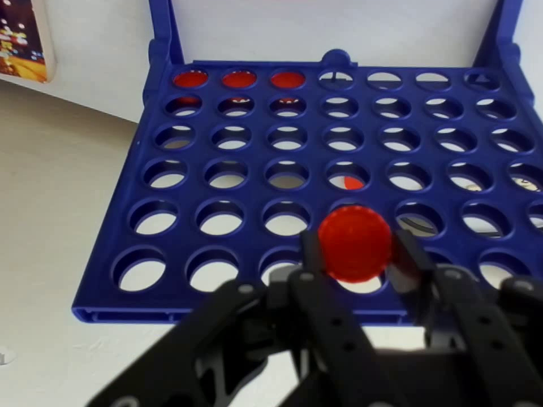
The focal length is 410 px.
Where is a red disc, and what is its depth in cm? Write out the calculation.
Position in the image: (353, 245)
Endpoints: (349, 205), (363, 281)
Size in pixels = √((363 - 349)² + (281 - 205)²) = 77 px
Actual size ≈ 3.2 cm
Depth = focal length · actual size / size in pixels = 410 · 3.2 / 77 = 17.0 cm
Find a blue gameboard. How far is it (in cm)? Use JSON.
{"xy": [314, 123], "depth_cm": 26.6}
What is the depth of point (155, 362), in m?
0.090
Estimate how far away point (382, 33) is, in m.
0.337
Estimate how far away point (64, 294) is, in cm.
34.2
